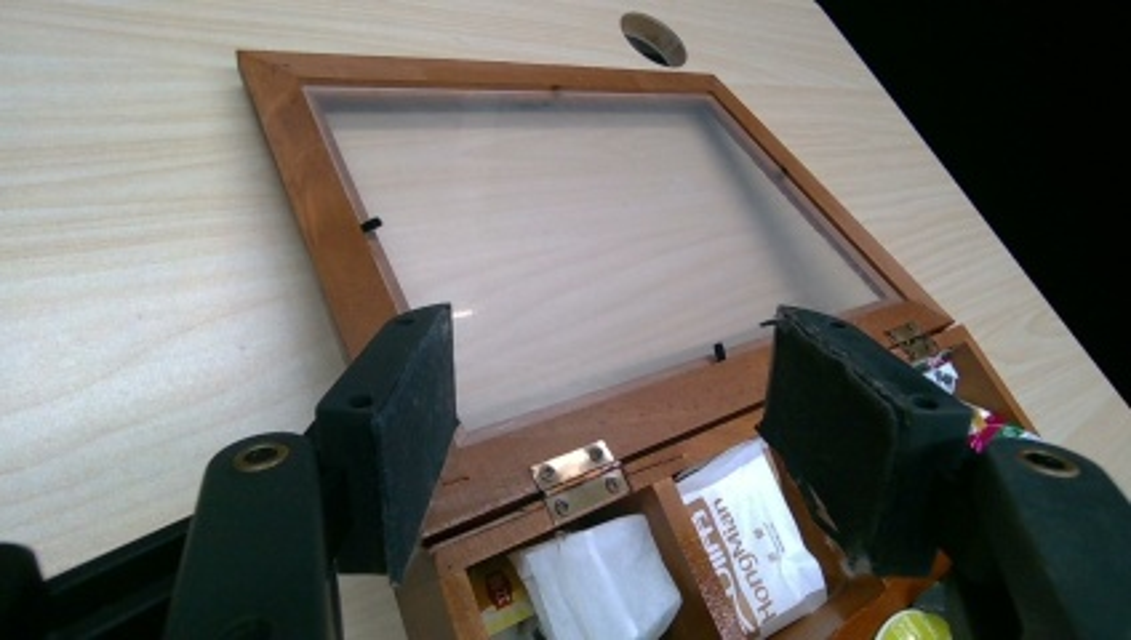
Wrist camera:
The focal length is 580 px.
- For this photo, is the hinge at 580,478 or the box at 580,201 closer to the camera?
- The hinge.
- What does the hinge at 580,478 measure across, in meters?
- 0.015 meters.
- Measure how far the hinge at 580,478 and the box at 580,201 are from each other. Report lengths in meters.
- 0.156 meters.
